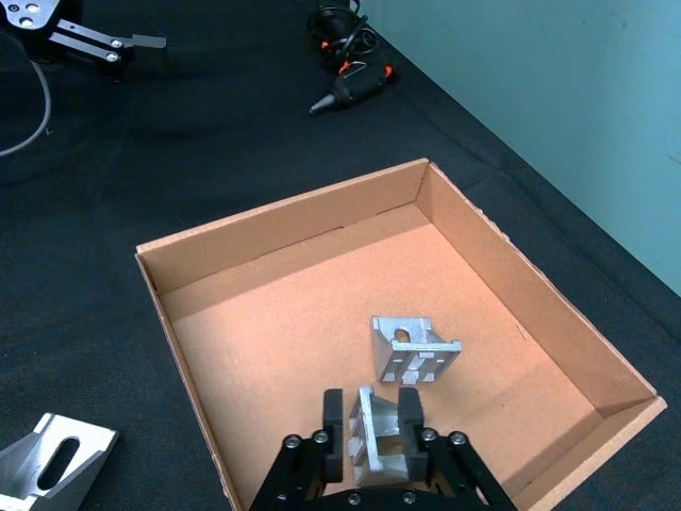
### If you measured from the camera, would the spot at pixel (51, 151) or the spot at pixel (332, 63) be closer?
Should be the spot at pixel (51, 151).

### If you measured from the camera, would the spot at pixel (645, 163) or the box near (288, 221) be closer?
Should be the box near (288, 221).

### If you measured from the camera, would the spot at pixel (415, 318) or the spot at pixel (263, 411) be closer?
Should be the spot at pixel (263, 411).

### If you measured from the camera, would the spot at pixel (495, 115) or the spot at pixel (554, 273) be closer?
Should be the spot at pixel (554, 273).

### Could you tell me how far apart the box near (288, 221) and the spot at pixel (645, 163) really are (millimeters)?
roughly 524 mm

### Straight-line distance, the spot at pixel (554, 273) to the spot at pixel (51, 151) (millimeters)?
Around 382 mm.

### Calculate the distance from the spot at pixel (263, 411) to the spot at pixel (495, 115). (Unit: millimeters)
roughly 694 mm

